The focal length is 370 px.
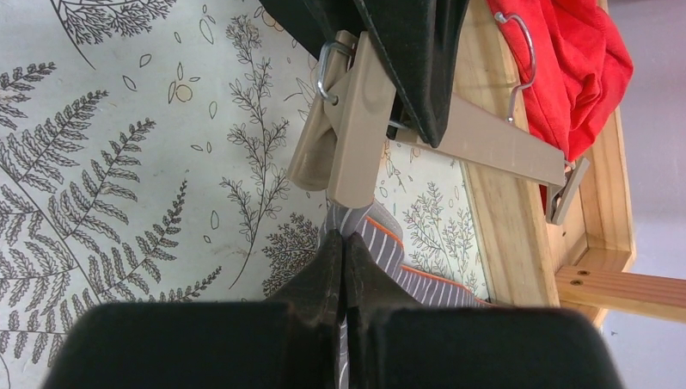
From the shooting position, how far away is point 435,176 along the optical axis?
0.281 meters

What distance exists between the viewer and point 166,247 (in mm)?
162

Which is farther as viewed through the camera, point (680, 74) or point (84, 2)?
point (680, 74)

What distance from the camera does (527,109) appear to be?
0.272 metres

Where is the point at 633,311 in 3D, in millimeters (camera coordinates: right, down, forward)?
(263, 105, 331)

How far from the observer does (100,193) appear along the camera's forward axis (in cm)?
14.7

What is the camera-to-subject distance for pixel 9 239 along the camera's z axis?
130 millimetres

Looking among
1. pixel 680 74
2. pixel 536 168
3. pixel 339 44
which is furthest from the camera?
pixel 680 74

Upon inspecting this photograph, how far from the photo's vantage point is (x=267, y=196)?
0.193 meters

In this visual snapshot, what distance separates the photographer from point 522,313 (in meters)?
0.033

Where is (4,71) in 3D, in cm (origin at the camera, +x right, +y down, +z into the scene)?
(-11.8, -4.3, 13.0)

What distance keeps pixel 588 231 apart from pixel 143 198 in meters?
0.491

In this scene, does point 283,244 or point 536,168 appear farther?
point 536,168

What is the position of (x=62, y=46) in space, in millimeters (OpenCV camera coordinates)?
(-106, -56, 140)

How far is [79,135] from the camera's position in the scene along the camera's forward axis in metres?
0.143

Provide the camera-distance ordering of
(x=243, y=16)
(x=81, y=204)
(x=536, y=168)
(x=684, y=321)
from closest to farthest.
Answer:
(x=81, y=204)
(x=243, y=16)
(x=536, y=168)
(x=684, y=321)

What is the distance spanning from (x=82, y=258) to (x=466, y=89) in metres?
0.254

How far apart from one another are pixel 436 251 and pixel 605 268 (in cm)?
26.1

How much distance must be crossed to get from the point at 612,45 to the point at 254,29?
342 millimetres

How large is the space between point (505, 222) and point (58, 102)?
282 millimetres

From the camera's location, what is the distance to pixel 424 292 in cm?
25.6

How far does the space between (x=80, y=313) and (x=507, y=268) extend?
0.934 feet

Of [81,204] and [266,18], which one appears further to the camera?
[266,18]
